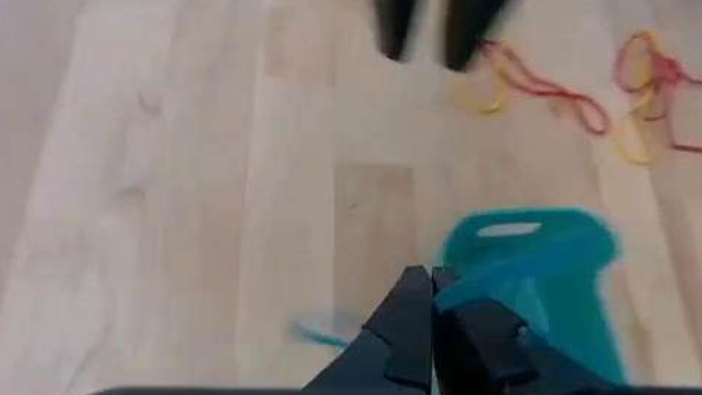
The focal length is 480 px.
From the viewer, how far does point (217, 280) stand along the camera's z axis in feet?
0.76

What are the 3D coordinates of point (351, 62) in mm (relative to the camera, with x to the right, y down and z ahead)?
(1, -85, 307)

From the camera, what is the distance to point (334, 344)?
232mm

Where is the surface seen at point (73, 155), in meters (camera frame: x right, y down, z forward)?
(-0.133, -0.020, 0.240)

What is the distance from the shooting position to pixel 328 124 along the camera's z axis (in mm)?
283

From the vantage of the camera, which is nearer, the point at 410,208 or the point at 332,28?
the point at 410,208

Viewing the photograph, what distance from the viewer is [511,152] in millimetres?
310

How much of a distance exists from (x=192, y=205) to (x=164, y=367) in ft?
0.25

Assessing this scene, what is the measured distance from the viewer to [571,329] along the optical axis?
250 millimetres

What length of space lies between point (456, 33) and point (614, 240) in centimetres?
16.9

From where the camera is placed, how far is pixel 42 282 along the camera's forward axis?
8.41 inches

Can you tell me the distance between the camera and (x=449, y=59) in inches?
4.44

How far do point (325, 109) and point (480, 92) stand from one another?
0.11 meters

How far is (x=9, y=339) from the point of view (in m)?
0.20

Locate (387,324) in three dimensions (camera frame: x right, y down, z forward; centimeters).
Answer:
(0.6, 2.0, 7.5)

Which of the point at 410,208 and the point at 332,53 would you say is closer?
the point at 410,208

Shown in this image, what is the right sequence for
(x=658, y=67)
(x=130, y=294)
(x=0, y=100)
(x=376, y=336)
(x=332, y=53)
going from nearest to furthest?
(x=376, y=336)
(x=130, y=294)
(x=0, y=100)
(x=332, y=53)
(x=658, y=67)

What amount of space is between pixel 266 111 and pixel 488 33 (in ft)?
0.62

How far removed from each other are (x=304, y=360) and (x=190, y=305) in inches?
2.30

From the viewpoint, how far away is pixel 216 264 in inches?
9.24

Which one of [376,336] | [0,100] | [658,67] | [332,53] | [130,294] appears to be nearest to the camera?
[376,336]

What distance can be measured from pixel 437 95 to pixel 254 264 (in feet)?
0.54

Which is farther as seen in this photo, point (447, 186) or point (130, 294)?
point (447, 186)
